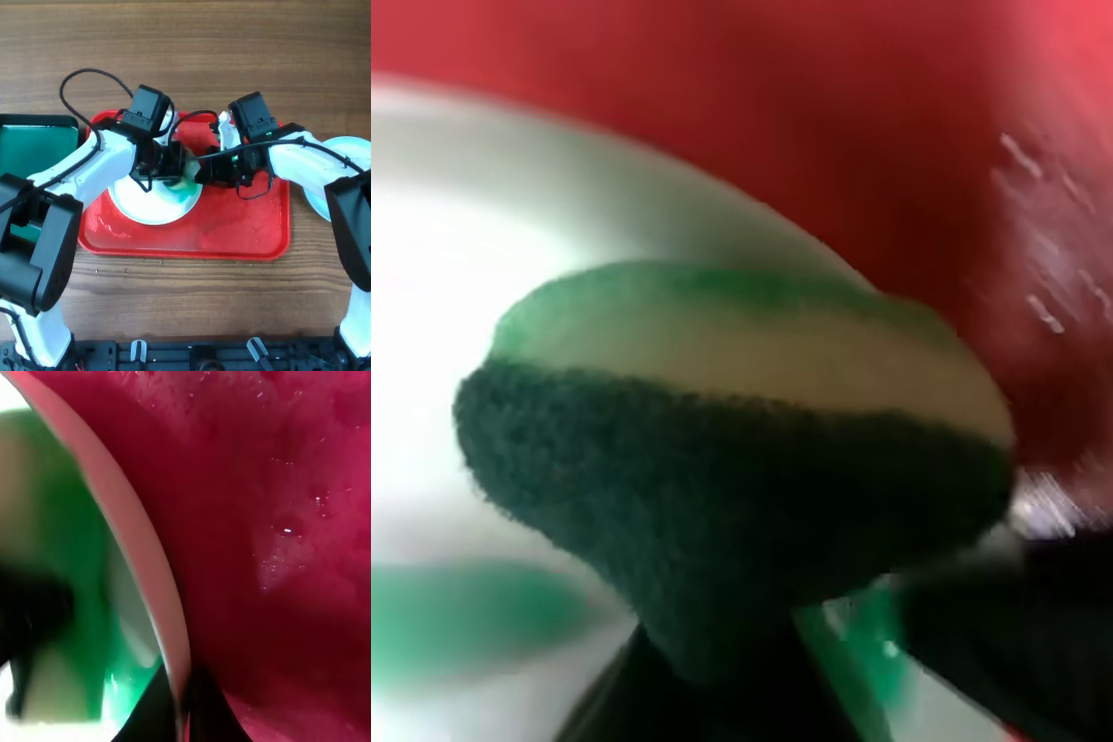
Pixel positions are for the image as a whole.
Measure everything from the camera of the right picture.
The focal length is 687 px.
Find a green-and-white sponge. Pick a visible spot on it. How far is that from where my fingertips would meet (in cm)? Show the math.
Where the fingertips would meet: pixel (714, 623), depth ≈ 9.5 cm
Green-and-white sponge: pixel (724, 464), depth ≈ 7.5 cm
Ahead = object depth − fingertip depth = 7.5 − 9.5 = -2.0 cm
Right of the fingertips ≈ 0.1 cm
Down from the fingertips ≈ -2.5 cm
Total distance = √(ahead² + right² + down²) = √((-2.0)² + 0.1² + (-2.5)²) = 3.2 cm
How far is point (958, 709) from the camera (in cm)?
12.9
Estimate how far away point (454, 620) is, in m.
0.105
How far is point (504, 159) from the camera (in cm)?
8.5
